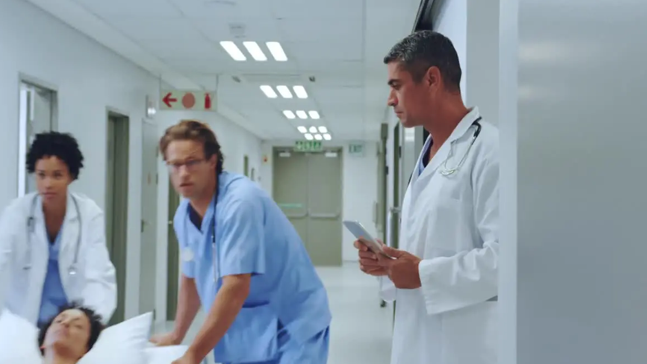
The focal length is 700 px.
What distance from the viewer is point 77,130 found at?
5702mm

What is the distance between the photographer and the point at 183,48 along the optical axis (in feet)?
21.4

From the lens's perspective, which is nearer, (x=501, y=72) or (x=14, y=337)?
(x=501, y=72)

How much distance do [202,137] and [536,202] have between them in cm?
136

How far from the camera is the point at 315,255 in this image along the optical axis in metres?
16.3

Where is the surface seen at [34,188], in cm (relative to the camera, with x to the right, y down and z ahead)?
(-202, 4, 491)

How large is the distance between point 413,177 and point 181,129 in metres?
0.74

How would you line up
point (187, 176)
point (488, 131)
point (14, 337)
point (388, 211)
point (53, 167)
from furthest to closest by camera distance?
point (388, 211)
point (53, 167)
point (14, 337)
point (187, 176)
point (488, 131)

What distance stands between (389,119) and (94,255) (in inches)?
312

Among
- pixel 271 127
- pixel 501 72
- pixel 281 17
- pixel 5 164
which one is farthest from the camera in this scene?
pixel 271 127

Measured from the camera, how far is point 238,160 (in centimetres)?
1347

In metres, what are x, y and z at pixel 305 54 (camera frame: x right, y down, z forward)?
(-0.17, -1.23, 6.75)

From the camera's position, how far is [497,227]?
168 cm

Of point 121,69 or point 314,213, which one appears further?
point 314,213

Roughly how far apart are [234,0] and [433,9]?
1421 mm

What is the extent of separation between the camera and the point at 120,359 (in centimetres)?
254

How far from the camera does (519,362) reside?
121cm

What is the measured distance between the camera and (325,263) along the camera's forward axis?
16208 mm

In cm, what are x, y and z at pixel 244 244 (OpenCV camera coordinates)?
(-25, 19, 219)

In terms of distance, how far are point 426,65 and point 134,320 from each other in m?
1.57

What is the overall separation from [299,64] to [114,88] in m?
1.87

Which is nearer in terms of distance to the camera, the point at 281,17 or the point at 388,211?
the point at 281,17

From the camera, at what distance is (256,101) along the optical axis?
404 inches
